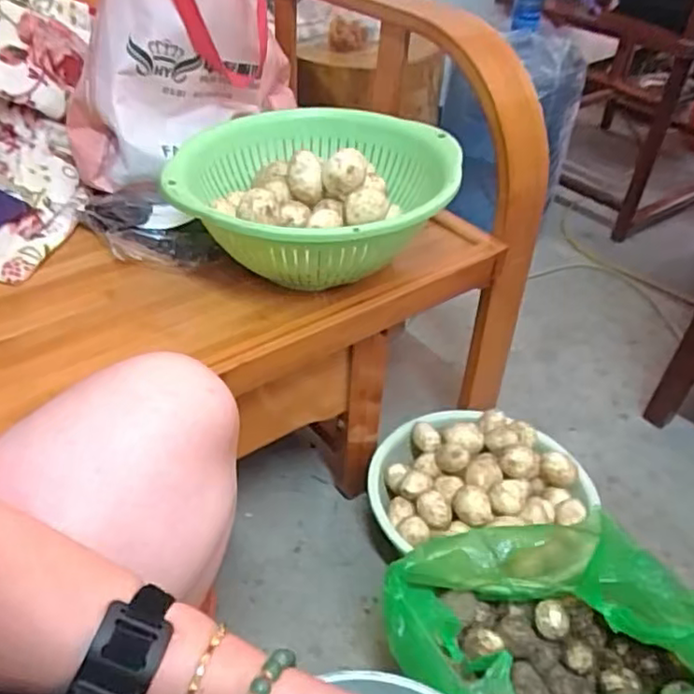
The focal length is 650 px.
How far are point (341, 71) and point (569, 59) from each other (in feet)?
1.334

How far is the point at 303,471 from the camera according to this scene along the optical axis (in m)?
0.940

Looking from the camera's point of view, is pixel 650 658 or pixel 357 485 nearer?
pixel 650 658

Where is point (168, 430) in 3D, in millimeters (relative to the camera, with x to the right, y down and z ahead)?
(-117, 54, 414)

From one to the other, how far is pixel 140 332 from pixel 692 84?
1.170 meters

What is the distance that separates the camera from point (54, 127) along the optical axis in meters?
0.802

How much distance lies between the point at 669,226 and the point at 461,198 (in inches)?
20.69

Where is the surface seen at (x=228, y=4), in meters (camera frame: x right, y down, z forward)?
(-0.133, -0.378, 0.719)

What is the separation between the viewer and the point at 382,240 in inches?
23.15

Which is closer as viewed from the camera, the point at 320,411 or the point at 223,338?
the point at 223,338

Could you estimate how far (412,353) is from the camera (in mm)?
1158

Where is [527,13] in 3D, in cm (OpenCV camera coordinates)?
(32.5, -60.8, 122.8)

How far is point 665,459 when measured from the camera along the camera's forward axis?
101.3cm

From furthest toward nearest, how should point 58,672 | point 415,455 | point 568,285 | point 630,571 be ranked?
1. point 568,285
2. point 415,455
3. point 630,571
4. point 58,672

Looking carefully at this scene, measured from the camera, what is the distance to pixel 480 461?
2.692 ft

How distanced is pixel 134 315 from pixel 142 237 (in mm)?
110

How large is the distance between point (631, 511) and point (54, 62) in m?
0.960

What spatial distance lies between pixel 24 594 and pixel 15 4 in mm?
733

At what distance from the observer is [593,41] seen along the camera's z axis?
4.576ft

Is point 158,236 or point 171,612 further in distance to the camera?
point 158,236

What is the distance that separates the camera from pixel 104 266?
0.691m

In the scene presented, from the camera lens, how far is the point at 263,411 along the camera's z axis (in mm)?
763

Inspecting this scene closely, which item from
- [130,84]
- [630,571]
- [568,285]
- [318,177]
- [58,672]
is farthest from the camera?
[568,285]
